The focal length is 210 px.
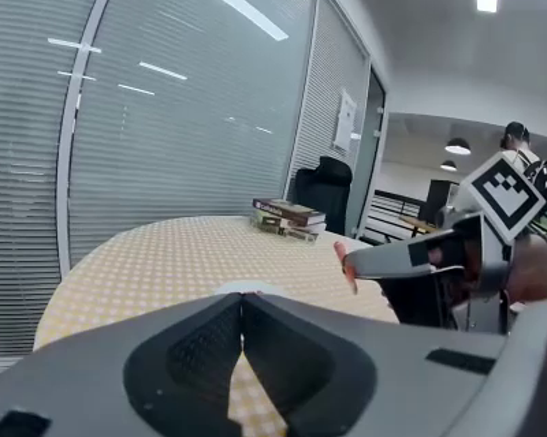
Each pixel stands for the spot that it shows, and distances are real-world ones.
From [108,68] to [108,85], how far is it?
5.3 cm

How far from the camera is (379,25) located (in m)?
1.852

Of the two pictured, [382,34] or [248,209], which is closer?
[248,209]

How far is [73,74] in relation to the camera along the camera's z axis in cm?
31.9

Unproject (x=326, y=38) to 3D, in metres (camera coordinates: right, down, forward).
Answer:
(0.423, -1.222, 1.136)

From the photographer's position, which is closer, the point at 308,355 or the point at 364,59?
the point at 308,355

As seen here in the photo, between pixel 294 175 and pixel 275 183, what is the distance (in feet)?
0.543

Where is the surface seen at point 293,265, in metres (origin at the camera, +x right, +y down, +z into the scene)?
(0.050, 0.118, 0.519)

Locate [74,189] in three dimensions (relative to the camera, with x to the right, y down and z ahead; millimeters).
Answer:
(-591, -75, 440)

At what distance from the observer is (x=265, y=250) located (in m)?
0.572

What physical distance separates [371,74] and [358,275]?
2.786m

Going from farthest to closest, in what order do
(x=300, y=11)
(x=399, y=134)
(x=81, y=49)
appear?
(x=399, y=134)
(x=300, y=11)
(x=81, y=49)

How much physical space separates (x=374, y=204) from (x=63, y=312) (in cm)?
353.2

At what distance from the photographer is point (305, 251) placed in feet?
2.068

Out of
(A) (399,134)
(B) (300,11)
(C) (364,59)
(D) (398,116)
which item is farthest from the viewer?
(A) (399,134)

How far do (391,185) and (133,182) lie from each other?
3.772 metres

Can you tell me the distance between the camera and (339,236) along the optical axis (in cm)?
89.0

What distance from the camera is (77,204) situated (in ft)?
1.506

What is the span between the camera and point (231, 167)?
2.919 ft

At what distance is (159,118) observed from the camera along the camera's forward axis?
1.889 ft

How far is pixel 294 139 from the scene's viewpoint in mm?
1165

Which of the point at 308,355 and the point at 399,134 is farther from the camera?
the point at 399,134

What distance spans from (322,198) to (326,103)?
26.74 inches
